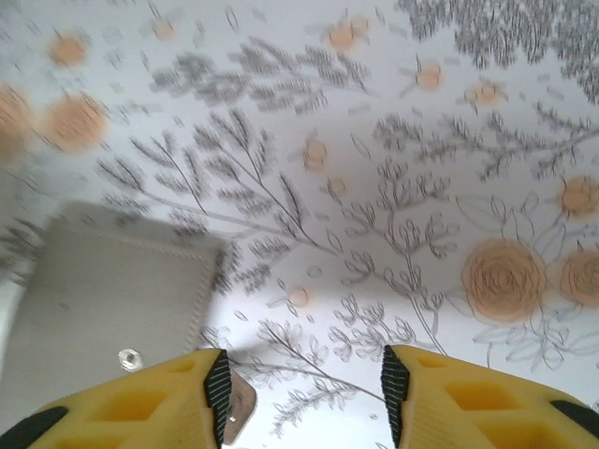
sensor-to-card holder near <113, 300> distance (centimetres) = 16.3
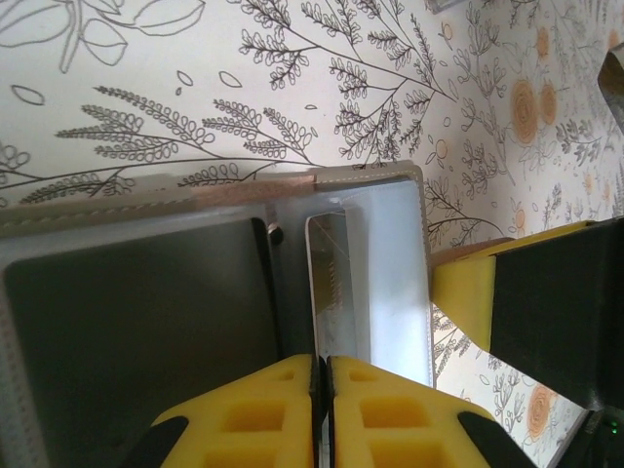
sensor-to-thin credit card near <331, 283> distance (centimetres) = 12.6
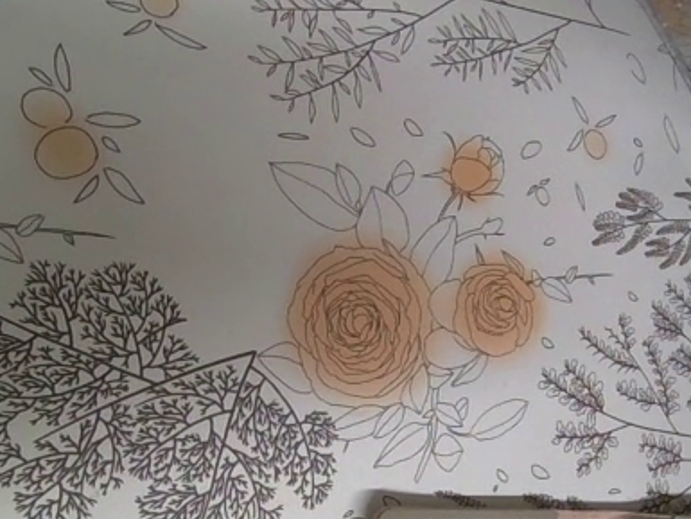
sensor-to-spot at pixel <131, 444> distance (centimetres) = 15.0
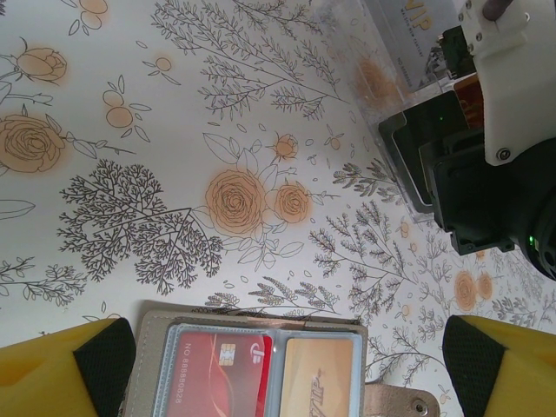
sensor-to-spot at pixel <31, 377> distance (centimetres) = 6.2
